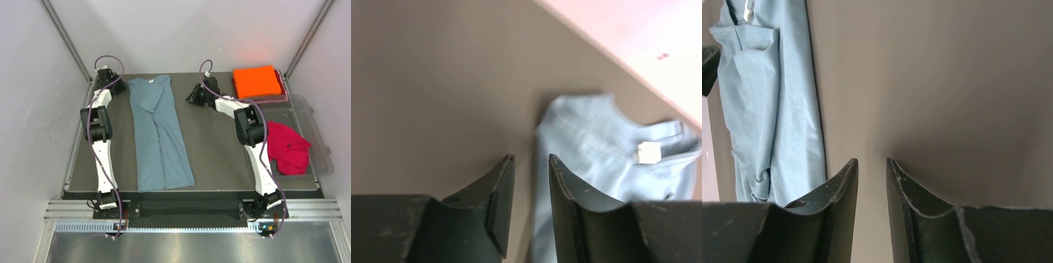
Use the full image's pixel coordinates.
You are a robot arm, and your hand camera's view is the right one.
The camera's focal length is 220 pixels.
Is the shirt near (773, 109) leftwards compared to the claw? yes
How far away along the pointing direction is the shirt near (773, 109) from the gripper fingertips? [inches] around 3.8 inches
